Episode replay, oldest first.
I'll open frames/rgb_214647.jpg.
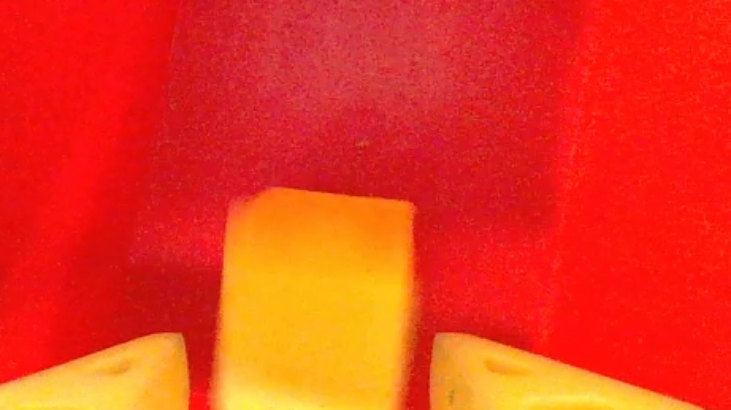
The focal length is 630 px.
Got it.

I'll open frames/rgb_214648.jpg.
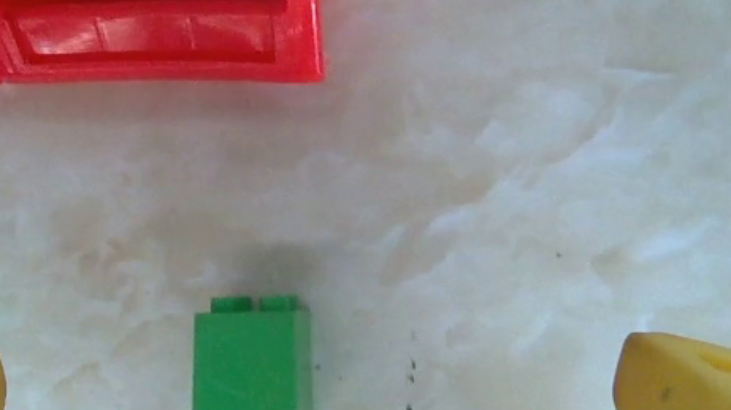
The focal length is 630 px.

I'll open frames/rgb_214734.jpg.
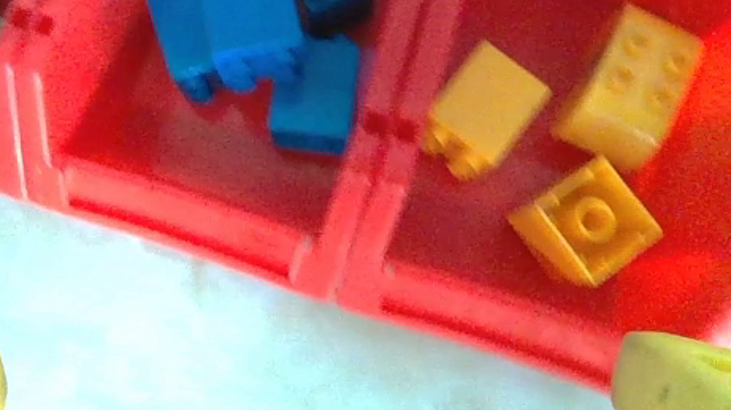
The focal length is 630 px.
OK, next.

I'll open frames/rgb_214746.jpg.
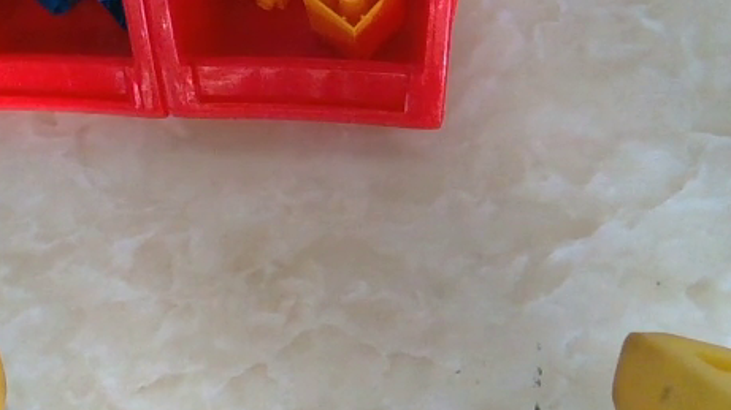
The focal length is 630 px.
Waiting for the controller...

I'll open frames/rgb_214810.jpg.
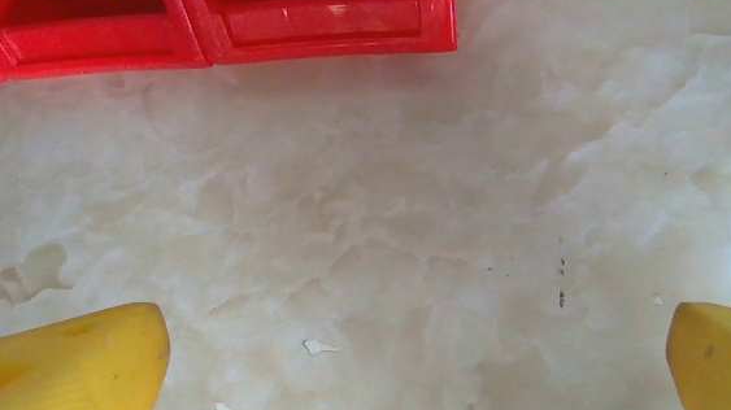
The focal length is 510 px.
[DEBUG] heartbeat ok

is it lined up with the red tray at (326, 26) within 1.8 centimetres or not no
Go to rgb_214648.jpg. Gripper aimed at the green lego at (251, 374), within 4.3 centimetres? no
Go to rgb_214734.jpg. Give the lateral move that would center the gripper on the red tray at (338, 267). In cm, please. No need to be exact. Best guess: 1 centimetre right.
